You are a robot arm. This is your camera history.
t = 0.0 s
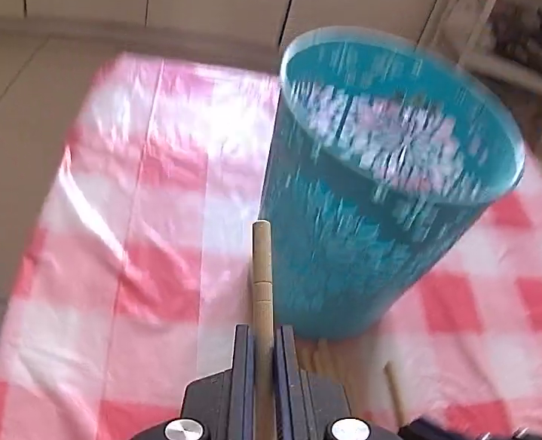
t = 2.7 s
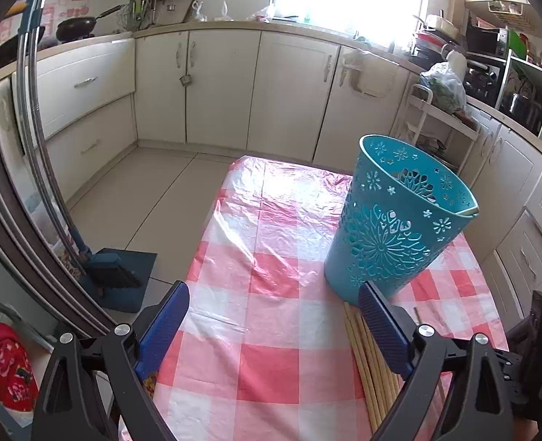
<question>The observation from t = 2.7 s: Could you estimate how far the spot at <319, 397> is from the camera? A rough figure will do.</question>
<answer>0.15 metres</answer>
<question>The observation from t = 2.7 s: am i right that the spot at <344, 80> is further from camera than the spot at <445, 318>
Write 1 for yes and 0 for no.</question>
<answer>1</answer>
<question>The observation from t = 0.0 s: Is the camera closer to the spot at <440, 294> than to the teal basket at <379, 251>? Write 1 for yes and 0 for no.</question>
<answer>0</answer>
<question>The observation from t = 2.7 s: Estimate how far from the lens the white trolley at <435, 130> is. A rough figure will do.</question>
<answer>0.90 metres</answer>
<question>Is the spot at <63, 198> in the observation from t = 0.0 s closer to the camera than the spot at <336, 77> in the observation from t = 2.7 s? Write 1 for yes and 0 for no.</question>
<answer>1</answer>
